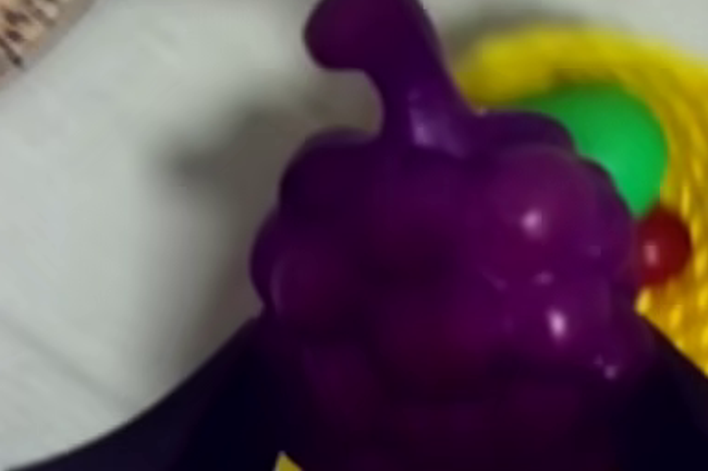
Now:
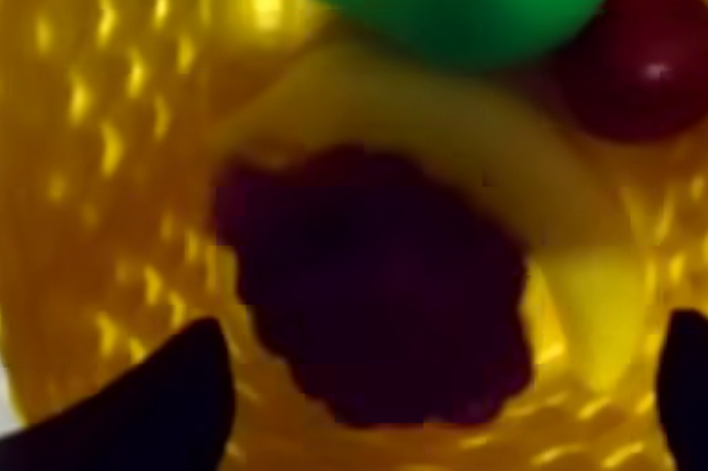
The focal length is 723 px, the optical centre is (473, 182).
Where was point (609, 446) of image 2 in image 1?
hidden
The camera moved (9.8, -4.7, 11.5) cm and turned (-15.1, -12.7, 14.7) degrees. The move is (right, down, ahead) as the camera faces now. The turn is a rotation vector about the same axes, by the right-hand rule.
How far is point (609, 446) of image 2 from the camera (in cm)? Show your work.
Same point in image 1: hidden, so can't triangulate
Depth by eye ≈ 21.4 cm
